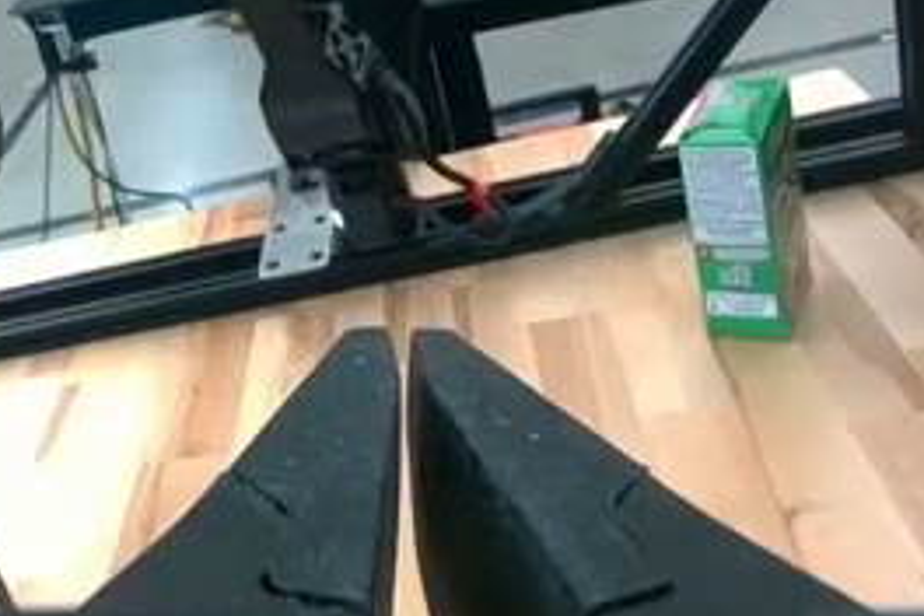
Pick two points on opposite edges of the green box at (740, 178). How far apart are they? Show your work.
Physical span ~ 13.7 cm
Edge pixels: (729, 81), (759, 338)
Span in pixels = sqrt((759 - 729)**2 + (338 - 81)**2) = 259 px
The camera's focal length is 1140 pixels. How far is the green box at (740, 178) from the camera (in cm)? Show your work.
Distance = focal length * physical span / span in pixels = 1140 * 13.7 / 259 = 60.3 cm
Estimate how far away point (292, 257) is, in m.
0.781
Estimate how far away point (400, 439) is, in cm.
8.5
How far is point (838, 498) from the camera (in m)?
0.489
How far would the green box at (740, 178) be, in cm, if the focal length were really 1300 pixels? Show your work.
Distance = focal length * physical span / span in pixels = 1300 * 13.7 / 259 = 68.8 cm
